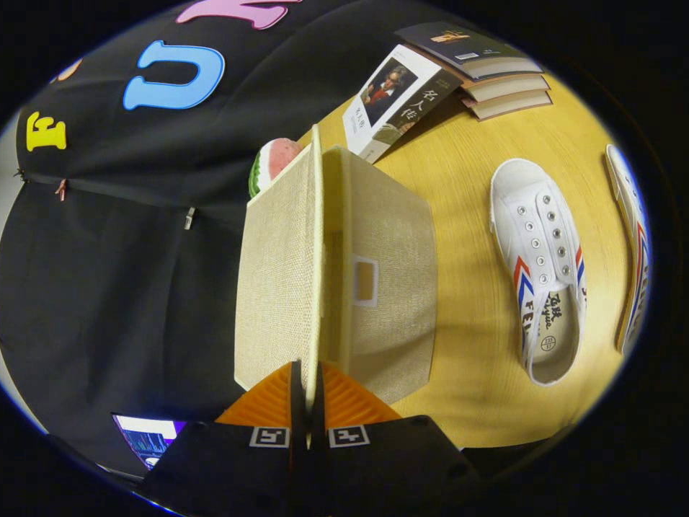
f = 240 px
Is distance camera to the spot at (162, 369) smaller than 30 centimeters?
No.
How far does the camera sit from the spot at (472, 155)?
About 26.6 centimeters.
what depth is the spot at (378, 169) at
About 22.0 centimeters.
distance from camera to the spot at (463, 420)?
About 20.9 centimeters.
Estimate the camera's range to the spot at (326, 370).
About 12.6 centimeters.
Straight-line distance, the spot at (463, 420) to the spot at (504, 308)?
About 17.8 centimeters.
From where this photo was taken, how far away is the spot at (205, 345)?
About 79.3 centimeters.
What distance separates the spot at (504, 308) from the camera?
About 22.2 centimeters.
